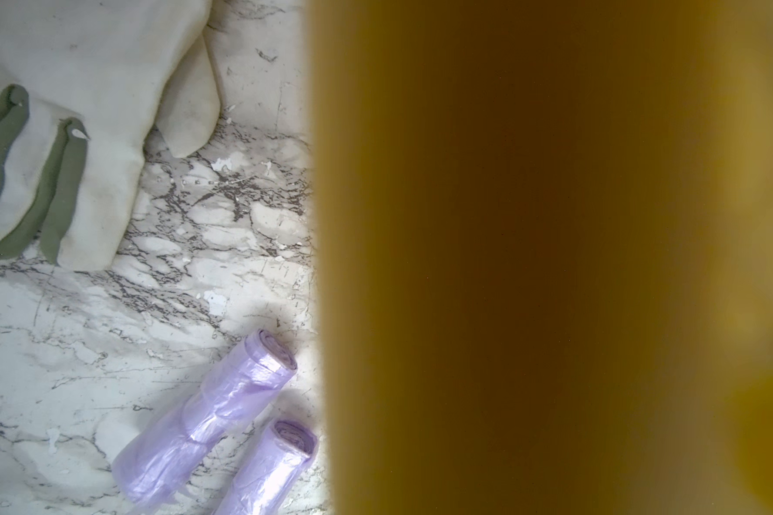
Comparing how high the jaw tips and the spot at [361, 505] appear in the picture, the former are higher.
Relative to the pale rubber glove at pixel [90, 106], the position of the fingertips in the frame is lower.
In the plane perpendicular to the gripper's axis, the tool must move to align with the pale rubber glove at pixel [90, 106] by 19.4 cm left and 8.6 cm up.
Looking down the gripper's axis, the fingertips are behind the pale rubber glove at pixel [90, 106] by 12.8 cm.
